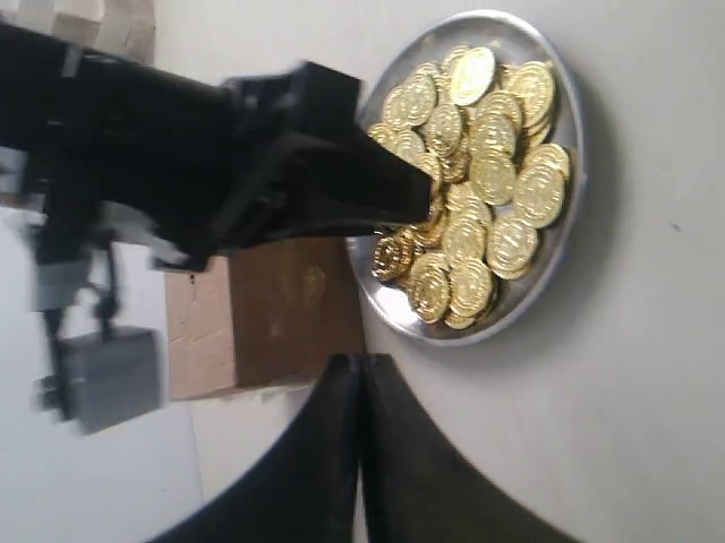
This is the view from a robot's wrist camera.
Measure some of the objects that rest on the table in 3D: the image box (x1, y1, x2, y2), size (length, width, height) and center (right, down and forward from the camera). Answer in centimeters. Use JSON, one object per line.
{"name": "round metal tray", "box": [348, 10, 587, 346], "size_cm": [19.7, 18.1, 1.7], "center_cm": [5.5, -5.5, 34.3]}

